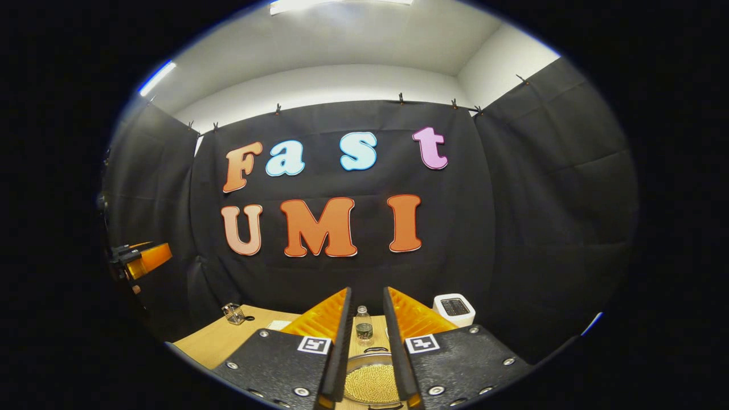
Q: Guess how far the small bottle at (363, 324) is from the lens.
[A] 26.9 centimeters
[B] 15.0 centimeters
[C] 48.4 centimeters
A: C
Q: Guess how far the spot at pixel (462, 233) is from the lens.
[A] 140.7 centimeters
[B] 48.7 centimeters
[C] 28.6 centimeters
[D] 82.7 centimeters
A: D
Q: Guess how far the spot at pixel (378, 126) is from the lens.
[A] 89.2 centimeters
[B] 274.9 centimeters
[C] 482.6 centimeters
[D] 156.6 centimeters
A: A
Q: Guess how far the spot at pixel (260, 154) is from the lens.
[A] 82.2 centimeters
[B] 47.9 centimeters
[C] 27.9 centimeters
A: A
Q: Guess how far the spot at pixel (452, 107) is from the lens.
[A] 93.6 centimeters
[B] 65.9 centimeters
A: A
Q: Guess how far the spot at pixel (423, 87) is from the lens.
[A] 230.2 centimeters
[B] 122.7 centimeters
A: B
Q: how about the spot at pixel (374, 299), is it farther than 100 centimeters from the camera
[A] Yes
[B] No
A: B
